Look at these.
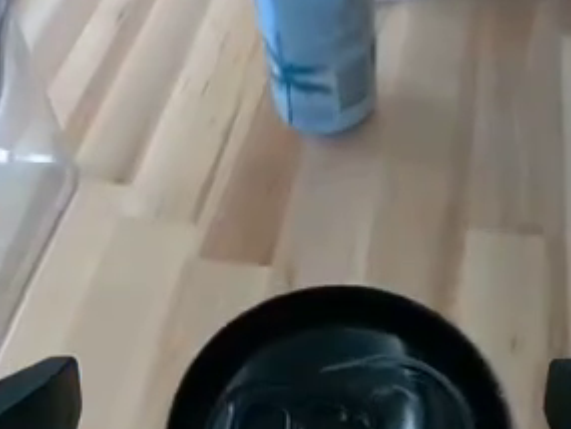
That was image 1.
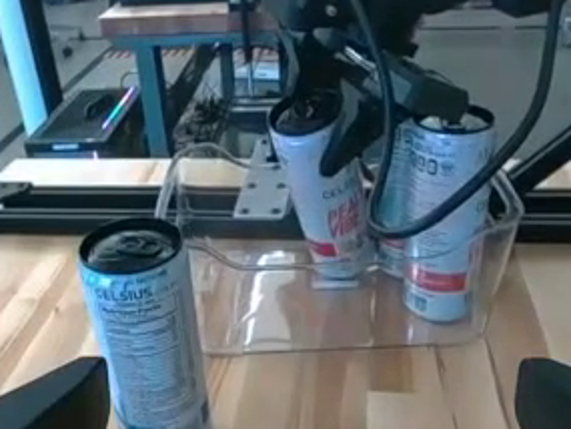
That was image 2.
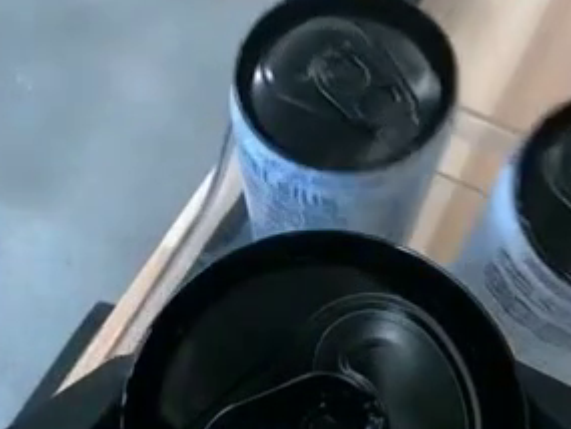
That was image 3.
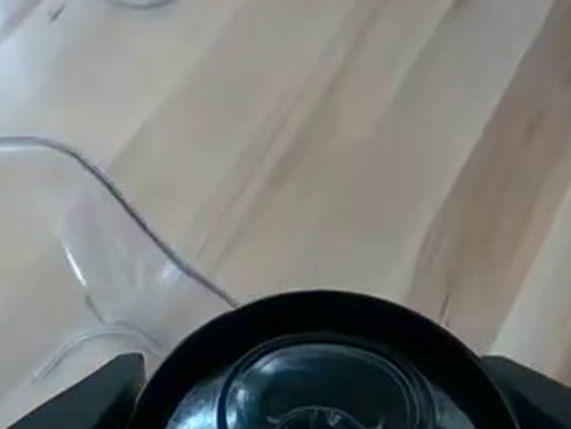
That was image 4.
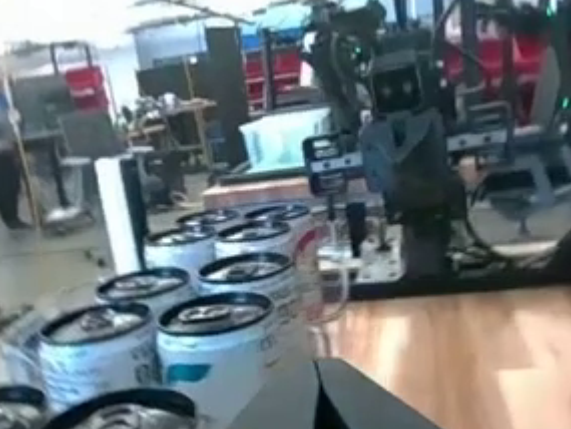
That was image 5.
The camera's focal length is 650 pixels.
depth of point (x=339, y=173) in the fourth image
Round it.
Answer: 11 inches
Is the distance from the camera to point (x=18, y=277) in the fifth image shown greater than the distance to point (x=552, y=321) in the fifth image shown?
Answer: yes
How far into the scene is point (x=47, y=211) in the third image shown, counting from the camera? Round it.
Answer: 53 inches
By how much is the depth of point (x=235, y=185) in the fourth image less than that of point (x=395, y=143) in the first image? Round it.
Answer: 3 inches
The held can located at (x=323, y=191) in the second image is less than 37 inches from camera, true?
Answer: yes
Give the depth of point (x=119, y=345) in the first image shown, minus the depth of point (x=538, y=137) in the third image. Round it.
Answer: 6 inches
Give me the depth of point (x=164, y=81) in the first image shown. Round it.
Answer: 16 inches
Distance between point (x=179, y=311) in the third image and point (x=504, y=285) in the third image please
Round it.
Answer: 4 inches
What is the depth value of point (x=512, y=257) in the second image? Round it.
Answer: 23 inches
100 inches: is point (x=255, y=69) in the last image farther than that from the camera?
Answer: yes
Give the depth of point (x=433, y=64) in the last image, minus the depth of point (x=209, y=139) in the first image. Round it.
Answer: 9 inches
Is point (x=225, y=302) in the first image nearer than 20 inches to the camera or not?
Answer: yes
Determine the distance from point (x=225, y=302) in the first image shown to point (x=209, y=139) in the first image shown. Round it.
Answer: 4 inches
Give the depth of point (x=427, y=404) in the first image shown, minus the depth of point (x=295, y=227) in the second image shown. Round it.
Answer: -21 inches
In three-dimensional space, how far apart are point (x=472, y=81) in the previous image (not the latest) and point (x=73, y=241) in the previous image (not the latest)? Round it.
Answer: 7 inches
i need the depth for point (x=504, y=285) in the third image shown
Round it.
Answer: 6 inches
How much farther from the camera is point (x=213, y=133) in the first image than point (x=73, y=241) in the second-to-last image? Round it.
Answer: 5 inches
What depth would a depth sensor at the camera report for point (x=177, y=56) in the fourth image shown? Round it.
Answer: 12 inches
